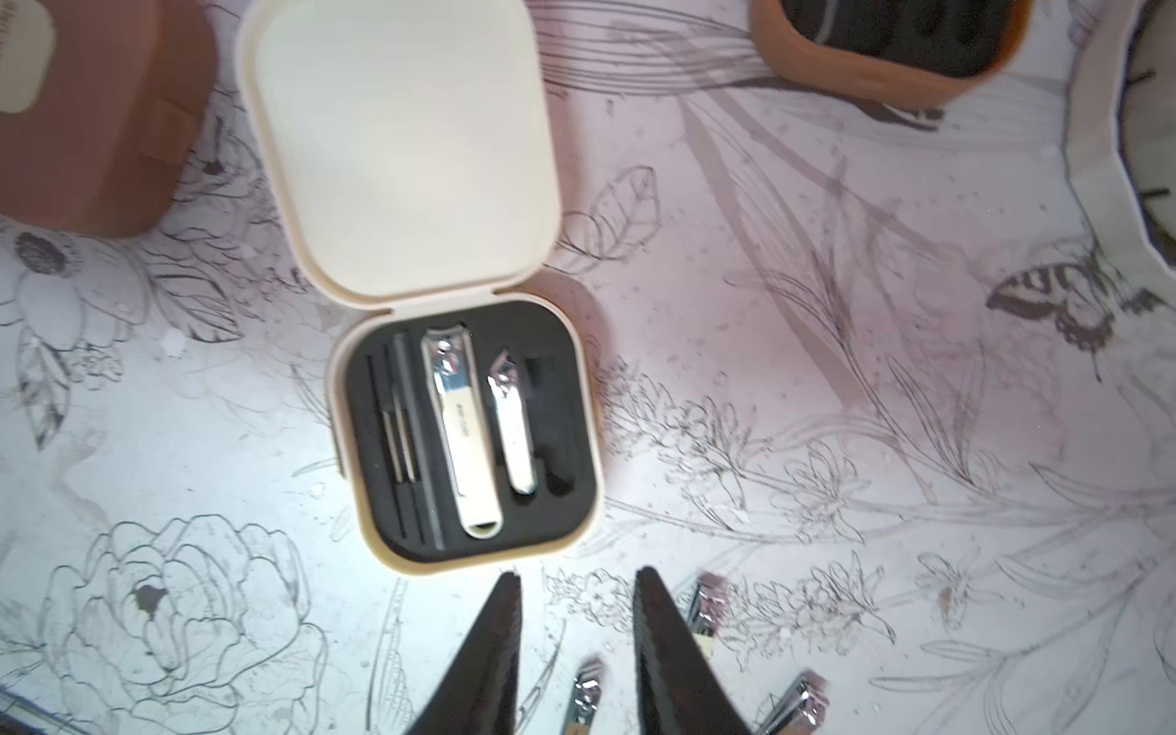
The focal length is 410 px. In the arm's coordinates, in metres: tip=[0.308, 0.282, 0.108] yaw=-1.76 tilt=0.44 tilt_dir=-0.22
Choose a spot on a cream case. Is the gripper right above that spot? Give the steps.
Cream case: at (394, 93)
Where the gripper would land: (579, 478)
Gap right in the image ≈ -0.075 m
Gap up in the image ≈ 0.148 m
Image right, in the arm's axes = (cos(yaw), sin(yaw)) = (cos(-1.76), sin(-1.76)) = (-0.188, -0.982)
Image up, in the arm's axes = (-sin(yaw), cos(yaw)) = (0.982, -0.188)
Move = gap right × image right + gap up × image up = -0.075 × (-0.188, -0.982) + 0.148 × (0.982, -0.188) = (0.159, 0.046) m
New position = tip + move = (0.308, 0.282) + (0.159, 0.046) = (0.467, 0.328) m
Distance to move = √(0.159² + 0.046²) = 0.166 m
Lined up (within 0.02 m)? 0.166 ≥ 0.02, so no
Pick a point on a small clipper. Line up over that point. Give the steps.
Small clipper: at (447, 345)
Where the gripper would land: (579, 478)
Gap right in the image ≈ -0.055 m
Gap up in the image ≈ 0.053 m
Image right, in the arm's axes = (cos(yaw), sin(yaw)) = (cos(-1.76), sin(-1.76)) = (-0.188, -0.982)
Image up, in the arm's axes = (-sin(yaw), cos(yaw)) = (0.982, -0.188)
Move = gap right × image right + gap up × image up = -0.055 × (-0.188, -0.982) + 0.053 × (0.982, -0.188) = (0.062, 0.044) m
New position = tip + move = (0.308, 0.282) + (0.062, 0.044) = (0.370, 0.326) m
Distance to move = √(0.062² + 0.044²) = 0.076 m
Lined up before the move (within 0.02 m)? 0.076 ≥ 0.02, so no
